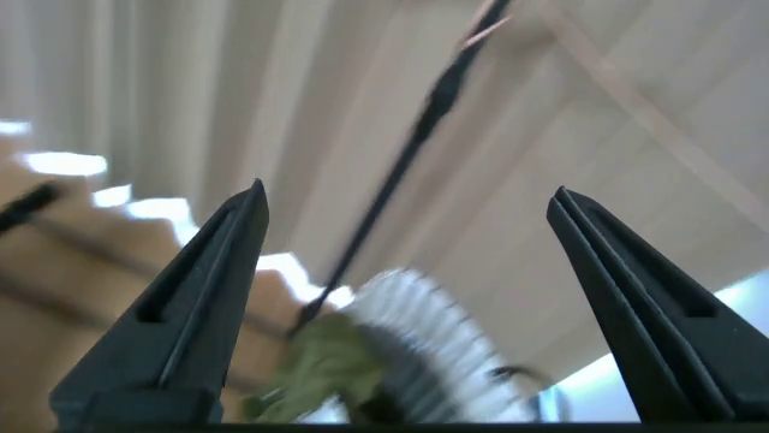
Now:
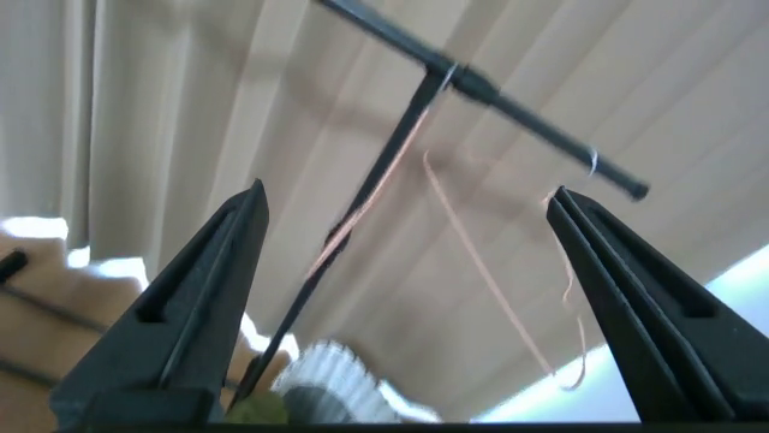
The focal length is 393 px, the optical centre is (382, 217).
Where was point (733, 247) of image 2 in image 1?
out of view
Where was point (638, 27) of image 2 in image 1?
out of view
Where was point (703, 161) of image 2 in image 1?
out of view
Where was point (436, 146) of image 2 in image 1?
[541, 16]
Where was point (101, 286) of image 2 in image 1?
[134, 228]
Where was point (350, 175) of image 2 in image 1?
[428, 65]
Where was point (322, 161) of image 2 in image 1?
[395, 48]
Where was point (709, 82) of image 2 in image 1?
out of view
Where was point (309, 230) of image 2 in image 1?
[372, 148]
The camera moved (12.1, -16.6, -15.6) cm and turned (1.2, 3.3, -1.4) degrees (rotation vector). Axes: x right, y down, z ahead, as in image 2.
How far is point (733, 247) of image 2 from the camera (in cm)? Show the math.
Match in image 1: out of view, so can't triangulate
Depth by eye ≈ 79.6 cm
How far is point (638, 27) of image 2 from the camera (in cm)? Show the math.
Match in image 1: out of view, so can't triangulate
Depth by eye ≈ 63.4 cm
